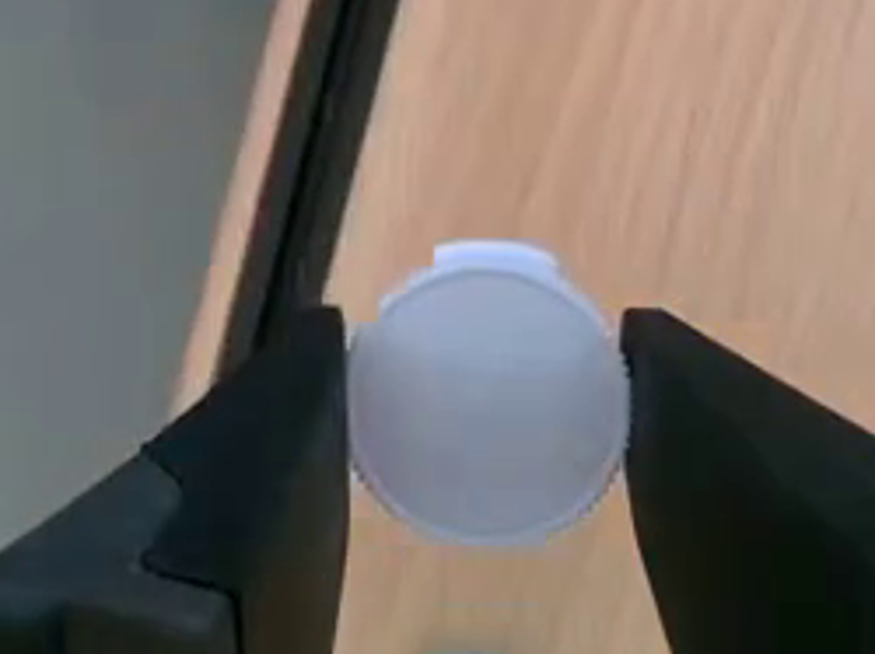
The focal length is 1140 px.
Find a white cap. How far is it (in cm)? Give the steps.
Position in the image: (484, 361)
Edge pixels: (488, 243), (488, 543)
Size in pixels = 543 − 243 = 300 px
Actual size ≈ 2.7 cm
Distance from the camera = focal length × actual size ÷ size in pixels = 1140 × 2.7 ÷ 300 = 10.3 cm
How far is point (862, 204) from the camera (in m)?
0.18
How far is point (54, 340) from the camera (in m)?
1.13
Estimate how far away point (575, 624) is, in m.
0.18
